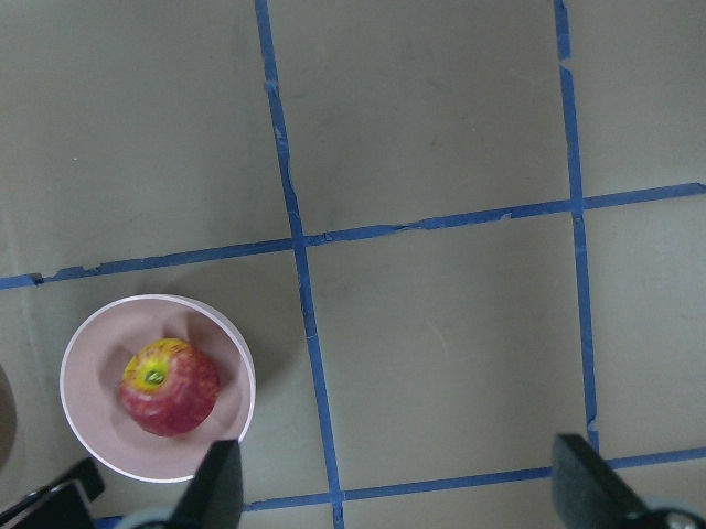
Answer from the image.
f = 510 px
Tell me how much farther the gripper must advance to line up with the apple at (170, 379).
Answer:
9in.
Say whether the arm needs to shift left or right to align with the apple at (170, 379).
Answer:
Left.
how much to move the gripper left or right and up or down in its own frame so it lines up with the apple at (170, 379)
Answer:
6in to the left, 2in down.
